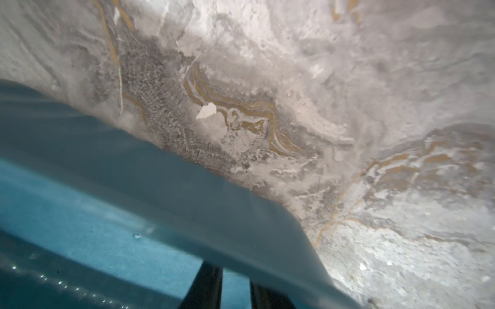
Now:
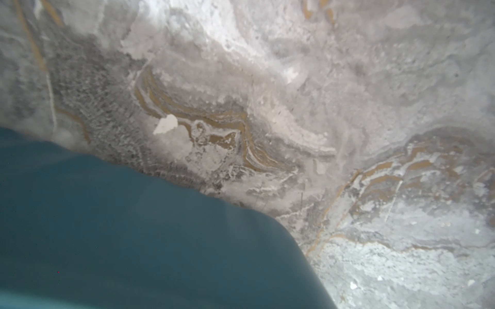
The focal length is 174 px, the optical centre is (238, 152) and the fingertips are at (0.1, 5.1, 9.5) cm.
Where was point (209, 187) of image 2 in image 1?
[238, 166]
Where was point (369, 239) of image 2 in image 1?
[381, 224]
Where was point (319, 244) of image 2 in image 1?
[332, 225]
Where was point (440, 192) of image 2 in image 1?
[457, 186]
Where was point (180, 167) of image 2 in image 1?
[215, 147]
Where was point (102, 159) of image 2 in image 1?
[155, 137]
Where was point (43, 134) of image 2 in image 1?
[112, 115]
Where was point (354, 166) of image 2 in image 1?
[371, 156]
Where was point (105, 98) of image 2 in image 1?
[161, 88]
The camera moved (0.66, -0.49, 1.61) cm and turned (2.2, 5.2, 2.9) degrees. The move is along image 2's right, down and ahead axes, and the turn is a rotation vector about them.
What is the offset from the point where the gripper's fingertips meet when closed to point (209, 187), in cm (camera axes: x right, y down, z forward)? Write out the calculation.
In image 1: (238, 166)
Lens distortion: small
With the camera's turn undone = (238, 166) rotated by (-2.2, -5.2, -2.9) degrees = (223, 173)
Disparity in x = 223 − 209 = 14 px
Pixels from centre = 223 − 238 = -15 px
Depth = (focal length × move right − pixels from centre × move ahead) ÷ disparity = (174 × 0.66 − (-15) × 1.61) ÷ 14 = (114.84 − (-24.15)) ÷ 14 = 138.99 ÷ 14 = 9.9 cm
Right of the camera ≈ -1.6 cm
Down from the camera ≈ 1.8 cm
Offset = (right, down, depth) − fingertips = (-1.6, 1.8, 9.9) − (0.1, 5.1, 9.5) = (-1.7, -3.3, 0.4) cm
If I closed now, would that point be between the fingertips? no
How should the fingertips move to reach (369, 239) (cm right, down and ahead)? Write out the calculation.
In image 1: (381, 224)
Lens distortion: small, but non-square pixels can throw off triangulation
Depth by eye ≈ 11.2 cm
Right of the camera ≈ 8.5 cm
Down from the camera ≈ 5.2 cm
Offset = (right, down, depth) − fingertips = (8.5, 5.2, 11.2) − (0.1, 5.1, 9.5) = (8.4, 0.1, 1.7) cm
If I closed now, would that point be between the fingertips? no
